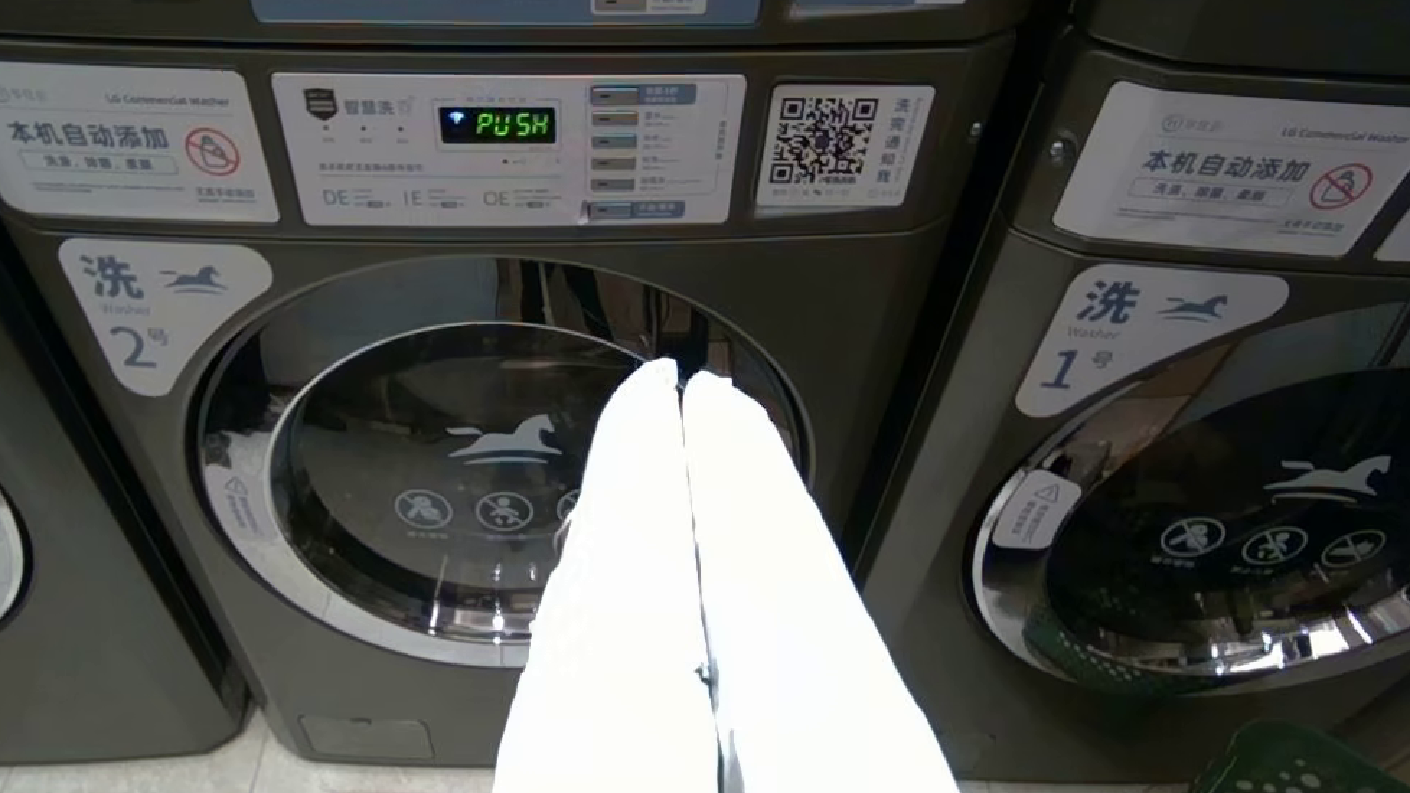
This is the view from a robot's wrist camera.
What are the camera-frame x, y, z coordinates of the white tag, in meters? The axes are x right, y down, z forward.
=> (0.414, -0.181, 0.583)
